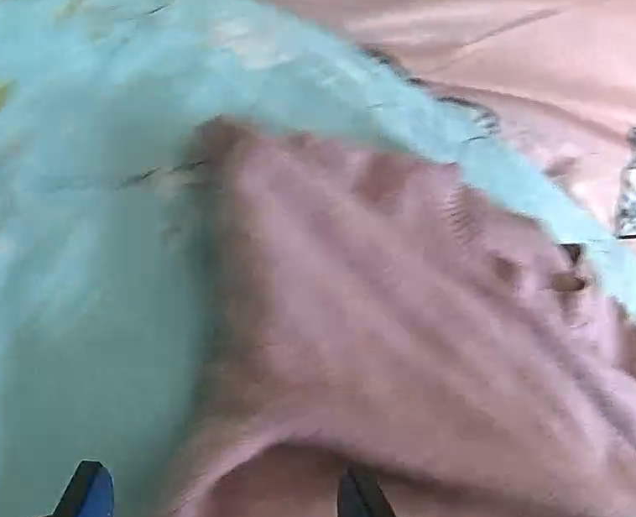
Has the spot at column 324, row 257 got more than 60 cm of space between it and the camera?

No

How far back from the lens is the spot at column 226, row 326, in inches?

It's 8.5 in away.

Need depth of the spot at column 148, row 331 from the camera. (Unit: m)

The camera is 0.202 m from the spot at column 148, row 331.

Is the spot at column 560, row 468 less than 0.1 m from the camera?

No

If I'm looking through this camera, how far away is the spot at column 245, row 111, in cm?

The spot at column 245, row 111 sits about 33.7 cm away.

